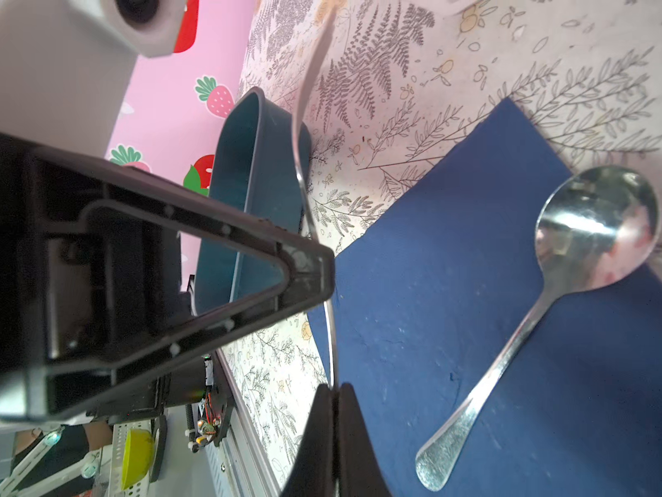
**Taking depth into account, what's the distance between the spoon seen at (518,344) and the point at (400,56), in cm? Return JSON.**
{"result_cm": 20.3}

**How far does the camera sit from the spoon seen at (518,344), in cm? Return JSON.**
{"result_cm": 12.4}

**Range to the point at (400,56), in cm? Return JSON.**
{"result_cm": 21.2}

